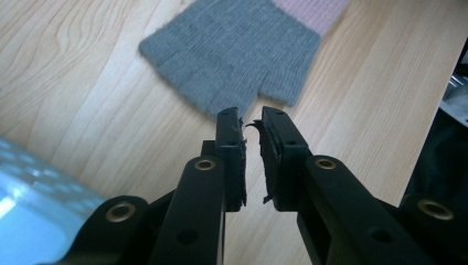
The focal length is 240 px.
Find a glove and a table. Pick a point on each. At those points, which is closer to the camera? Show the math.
Glove: pixel (232, 50), depth ≈ 17.7 cm
Table: pixel (82, 110), depth ≈ 15.7 cm
Comparison: 15.7 < 17.7
Answer: table
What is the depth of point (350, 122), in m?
0.19
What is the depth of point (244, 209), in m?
0.16
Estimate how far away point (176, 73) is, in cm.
16.7
